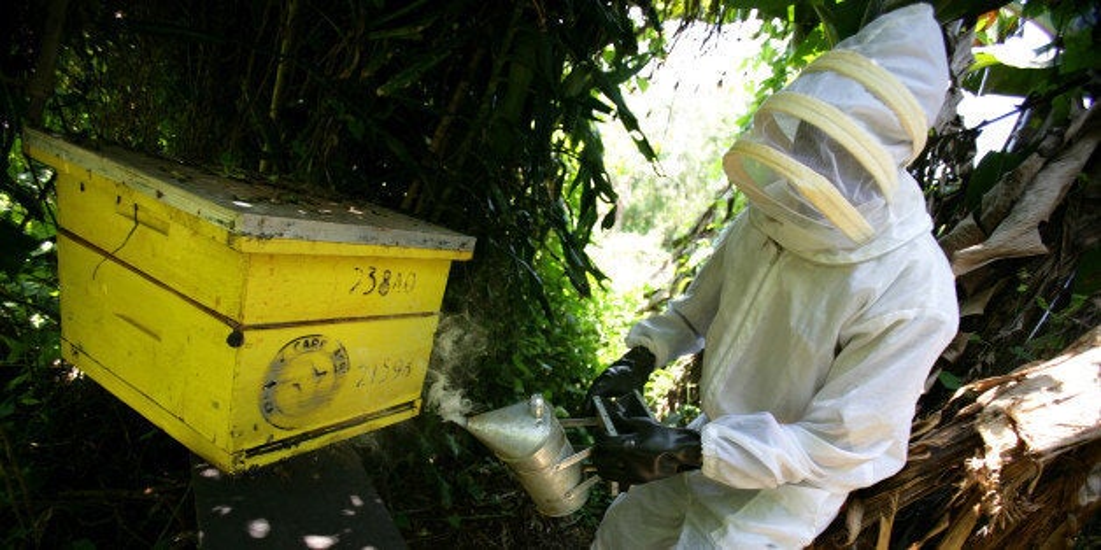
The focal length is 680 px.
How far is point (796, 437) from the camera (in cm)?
102.5
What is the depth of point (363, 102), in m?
1.439
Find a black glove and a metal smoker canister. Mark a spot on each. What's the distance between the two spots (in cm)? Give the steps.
Black glove: at (646, 451), depth ≈ 108.7 cm
Metal smoker canister: at (535, 454), depth ≈ 105.9 cm
Gap in the image plane ≈ 17.6 cm
Depth gap = 108.7 − 105.9 = 2.8 cm
Distance = √(gap in the image plane² + depth gap²) = √(17.6² + 2.8²) = 17.8 cm
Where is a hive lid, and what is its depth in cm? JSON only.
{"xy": [255, 204], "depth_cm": 96.8}
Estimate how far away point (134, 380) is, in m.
1.095
